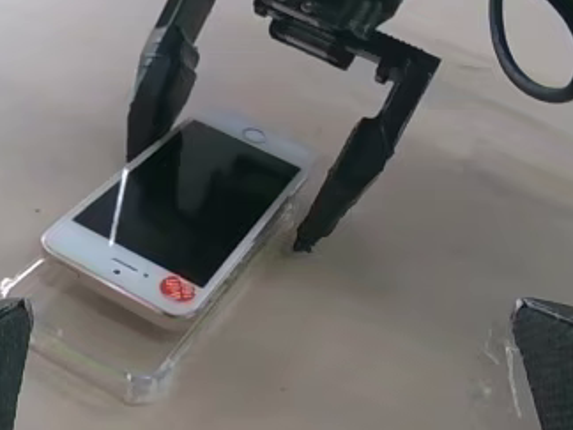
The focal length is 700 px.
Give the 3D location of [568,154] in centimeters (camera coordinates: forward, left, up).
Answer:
(39.7, -15.0, 3.1)

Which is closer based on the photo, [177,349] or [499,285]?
[177,349]

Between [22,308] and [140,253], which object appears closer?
[22,308]

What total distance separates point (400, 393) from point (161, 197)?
105 millimetres

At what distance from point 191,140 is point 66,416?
129 millimetres

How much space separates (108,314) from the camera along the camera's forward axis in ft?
0.706

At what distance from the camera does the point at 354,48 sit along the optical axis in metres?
0.257

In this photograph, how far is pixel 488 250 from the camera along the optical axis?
30.2 centimetres

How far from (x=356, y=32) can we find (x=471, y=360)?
118mm

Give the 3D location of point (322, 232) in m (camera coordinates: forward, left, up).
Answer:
(0.260, -0.013, -0.007)

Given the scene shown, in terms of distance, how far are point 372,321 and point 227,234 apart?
5.9cm

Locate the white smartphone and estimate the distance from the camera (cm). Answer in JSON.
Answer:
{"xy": [175, 213], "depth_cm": 24.1}

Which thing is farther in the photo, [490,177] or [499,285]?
[490,177]

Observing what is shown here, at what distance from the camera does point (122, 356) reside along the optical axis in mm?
203

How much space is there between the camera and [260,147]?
284mm

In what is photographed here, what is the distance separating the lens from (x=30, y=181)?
25.7 centimetres

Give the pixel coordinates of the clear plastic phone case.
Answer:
[106,360]

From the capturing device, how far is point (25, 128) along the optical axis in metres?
0.282

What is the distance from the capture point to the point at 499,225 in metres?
0.321
